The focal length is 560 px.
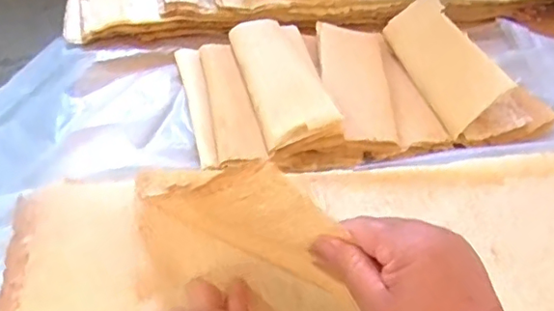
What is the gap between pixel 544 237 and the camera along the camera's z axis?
1.858ft

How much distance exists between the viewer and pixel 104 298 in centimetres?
48.7

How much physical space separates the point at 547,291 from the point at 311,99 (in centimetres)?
35.0

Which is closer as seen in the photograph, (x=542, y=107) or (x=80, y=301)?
(x=80, y=301)

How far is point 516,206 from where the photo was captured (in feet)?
1.938

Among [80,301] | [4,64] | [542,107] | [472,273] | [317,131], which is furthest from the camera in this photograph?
[4,64]

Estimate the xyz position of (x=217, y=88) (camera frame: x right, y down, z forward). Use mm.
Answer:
(-83, -94, 790)

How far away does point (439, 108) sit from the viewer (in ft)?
2.549

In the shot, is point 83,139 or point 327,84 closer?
point 83,139

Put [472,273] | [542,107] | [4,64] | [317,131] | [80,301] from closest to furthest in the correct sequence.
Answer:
[472,273]
[80,301]
[317,131]
[542,107]
[4,64]

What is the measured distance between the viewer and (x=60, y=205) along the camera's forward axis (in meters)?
0.546

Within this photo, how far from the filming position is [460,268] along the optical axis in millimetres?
333

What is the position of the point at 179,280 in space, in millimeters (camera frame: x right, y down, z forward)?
(-87, 111, 501)

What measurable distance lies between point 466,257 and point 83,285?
0.326 metres

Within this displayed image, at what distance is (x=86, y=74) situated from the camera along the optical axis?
32.66 inches

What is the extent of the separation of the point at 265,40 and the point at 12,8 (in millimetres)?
1254

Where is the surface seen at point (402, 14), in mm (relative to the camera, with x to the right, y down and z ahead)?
(203, -227, 911)

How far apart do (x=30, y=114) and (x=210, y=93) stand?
0.862ft

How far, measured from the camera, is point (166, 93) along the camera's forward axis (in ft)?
2.551

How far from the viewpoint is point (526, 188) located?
1.987 feet

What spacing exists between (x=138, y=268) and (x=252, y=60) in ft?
1.328

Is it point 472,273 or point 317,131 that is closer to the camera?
point 472,273

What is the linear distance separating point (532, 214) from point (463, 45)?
29.6 cm
